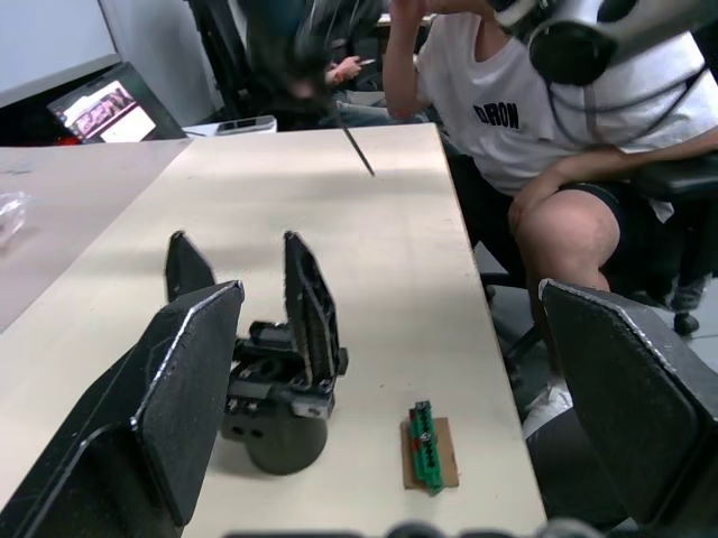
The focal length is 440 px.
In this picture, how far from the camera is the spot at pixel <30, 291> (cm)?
39.9 centimeters
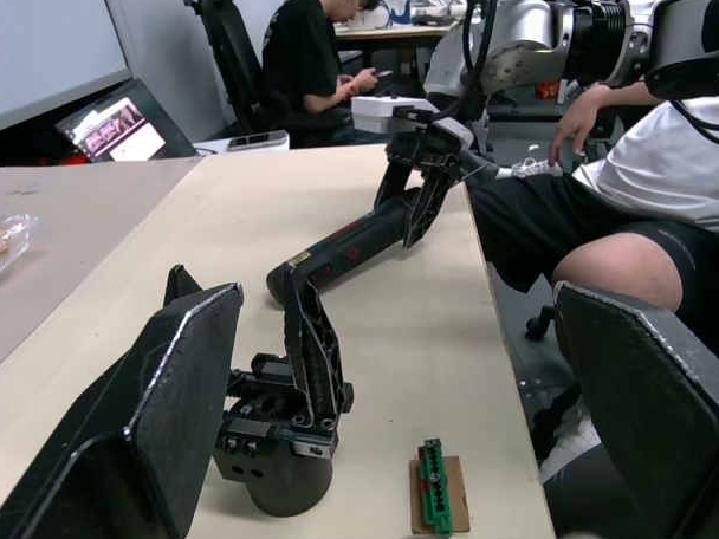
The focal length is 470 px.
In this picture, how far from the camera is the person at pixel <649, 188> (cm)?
83.5 centimeters
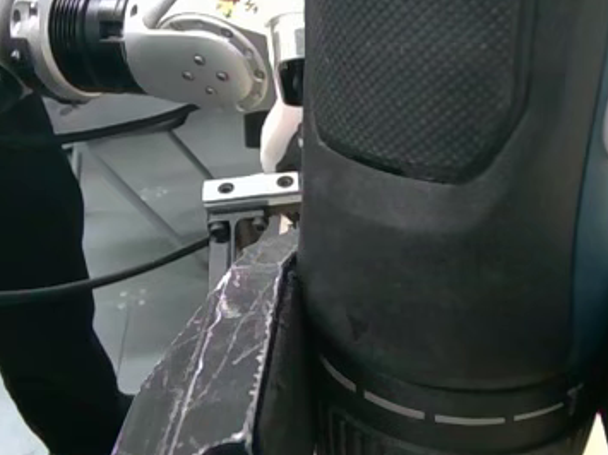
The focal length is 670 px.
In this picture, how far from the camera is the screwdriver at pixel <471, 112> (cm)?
5.9 centimeters
